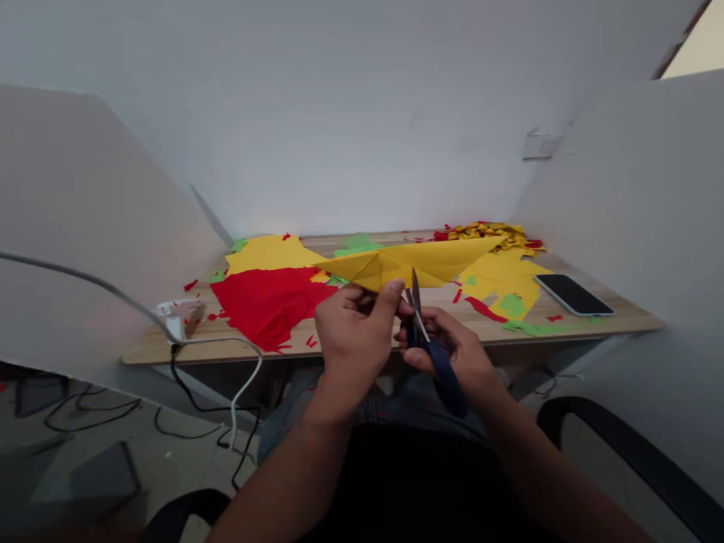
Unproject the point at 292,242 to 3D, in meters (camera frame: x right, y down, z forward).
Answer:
(-0.240, -0.136, 0.811)

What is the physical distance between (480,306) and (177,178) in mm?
965

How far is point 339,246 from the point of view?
2.525ft

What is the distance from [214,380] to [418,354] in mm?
896

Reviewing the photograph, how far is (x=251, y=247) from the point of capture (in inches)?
31.59

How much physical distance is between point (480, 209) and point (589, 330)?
2.028ft

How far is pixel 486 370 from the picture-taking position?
20.3 cm

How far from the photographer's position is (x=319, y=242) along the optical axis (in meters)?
0.802

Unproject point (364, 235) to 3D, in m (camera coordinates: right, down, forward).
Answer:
(0.011, -0.171, 0.837)

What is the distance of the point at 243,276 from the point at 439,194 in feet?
2.501

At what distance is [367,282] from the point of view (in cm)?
19.2

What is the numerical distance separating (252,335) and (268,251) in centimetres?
41.4

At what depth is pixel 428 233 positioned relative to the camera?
82.9 centimetres

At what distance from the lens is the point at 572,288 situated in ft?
1.698

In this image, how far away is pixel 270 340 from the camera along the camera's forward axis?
17.08 inches

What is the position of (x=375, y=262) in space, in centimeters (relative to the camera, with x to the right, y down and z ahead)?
(1.1, -0.9, 18.4)

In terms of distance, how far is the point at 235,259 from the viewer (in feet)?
2.367
